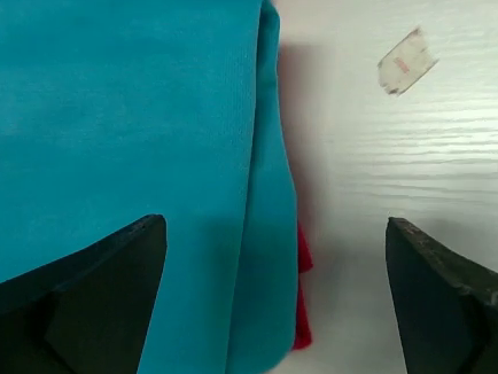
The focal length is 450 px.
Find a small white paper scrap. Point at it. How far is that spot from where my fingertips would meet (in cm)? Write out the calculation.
Where the fingertips would meet: at (273, 227), depth ~ 14.9 cm
Small white paper scrap: at (405, 62), depth ~ 22.4 cm
Ahead = object depth - fingertip depth = 22.4 - 14.9 = 7.5 cm
Right of the fingertips ~ 6.3 cm
Down from the fingertips ~ -7.3 cm
Distance = sqrt(ahead**2 + right**2 + down**2) = sqrt(7.5**2 + 6.3**2 + (-7.3)**2) = 12.2 cm
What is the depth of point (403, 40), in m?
0.224
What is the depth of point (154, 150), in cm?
18.5
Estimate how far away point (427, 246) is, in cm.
11.4
